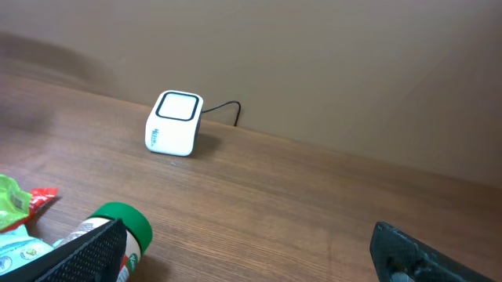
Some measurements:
Direction check: does moving the green snack bag located at [14, 198] to the white scanner mean going left or right in the image? right
Keeping the green snack bag located at [14, 198] where it is, which way must the green lid be moved to reach it, right or left? left
The white scanner is fixed in place. Closer to the camera or farther from it: which way does the green lid have to go to reach it? farther
Suppose the white scanner doesn't move. Would the green snack bag located at [14, 198] have to travel farther from the camera or closer to the camera to reach it? farther
Toward the green lid, does the white scanner need to move up or down in the image? down
On the screen, to get to the white scanner, which vertical direction does the green snack bag located at [14, 198] need to take? up
